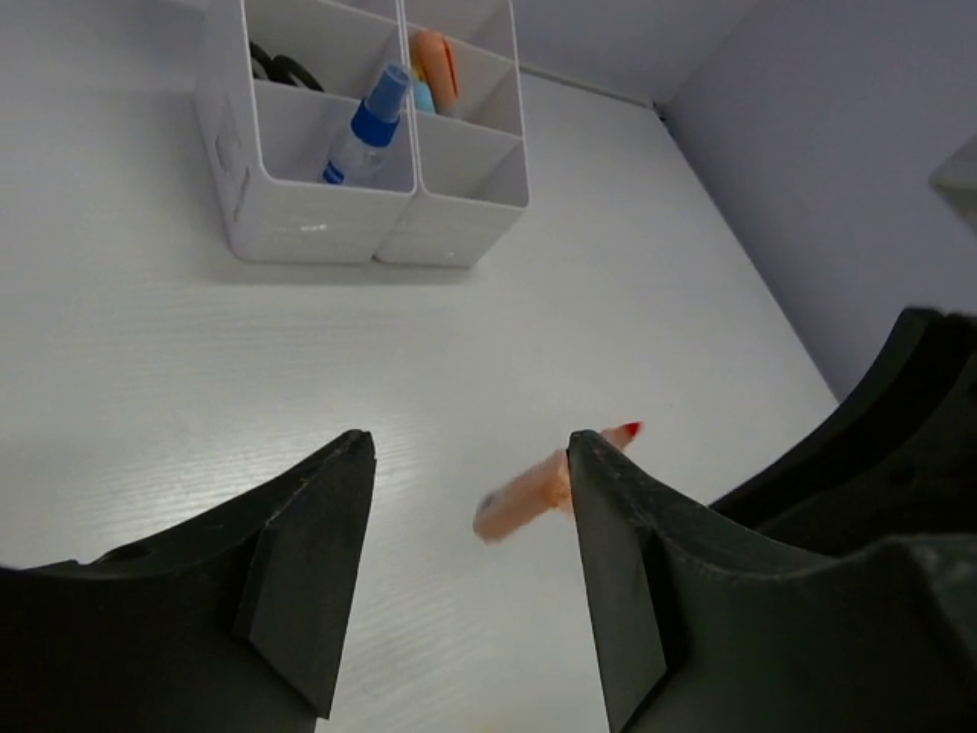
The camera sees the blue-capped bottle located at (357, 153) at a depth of 0.320 m.
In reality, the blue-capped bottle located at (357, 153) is 0.023 m wide.
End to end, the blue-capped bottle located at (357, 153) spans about 0.069 m.
